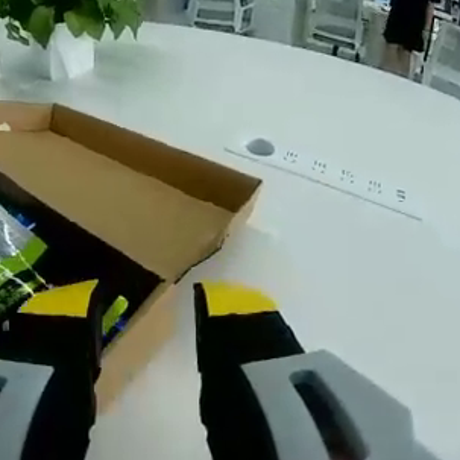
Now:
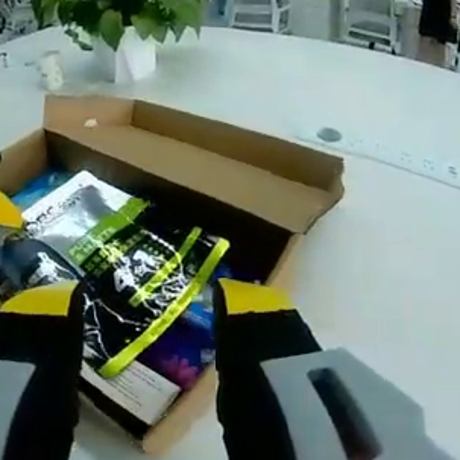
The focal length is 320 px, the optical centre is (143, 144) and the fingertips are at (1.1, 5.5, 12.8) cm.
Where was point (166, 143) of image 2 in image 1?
[78, 154]
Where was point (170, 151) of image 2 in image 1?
[79, 164]
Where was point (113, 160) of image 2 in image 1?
[8, 176]
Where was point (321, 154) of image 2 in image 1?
[238, 174]
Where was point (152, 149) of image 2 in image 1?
[58, 162]
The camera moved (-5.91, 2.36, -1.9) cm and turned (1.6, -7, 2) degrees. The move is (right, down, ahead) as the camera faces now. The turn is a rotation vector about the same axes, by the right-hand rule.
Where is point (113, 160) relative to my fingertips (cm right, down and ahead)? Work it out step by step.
In image 1: (8, 176)
Lens distortion: too large to triangulate
Depth by eye ≈ 28.4 cm
Right of the camera = (x - centre x) · depth / focal length = (113 - 143) · 28.4 / 320 = -2.7 cm
Down from the camera = (y - centre y) · depth / focal length = (160 - 144) · 28.4 / 320 = 1.4 cm
Offset = (right, down, depth) - fingertips = (-2.7, 1.4, 28.4) - (1.1, 5.5, 12.8) = (-3.8, -4.1, 15.6) cm
Between the fingers? no
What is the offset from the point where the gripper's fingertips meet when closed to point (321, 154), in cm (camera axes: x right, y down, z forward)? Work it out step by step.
In image 1: (238, 174)
Lens distortion: too large to triangulate
Depth by eye ≈ 29.9 cm
Right of the camera ≈ 18.6 cm
Down from the camera ≈ 1.0 cm
Offset = (right, down, depth) - fingertips = (18.6, 1.0, 29.9) - (1.1, 5.5, 12.8) = (17.5, -4.5, 17.1) cm
Between the fingers? no
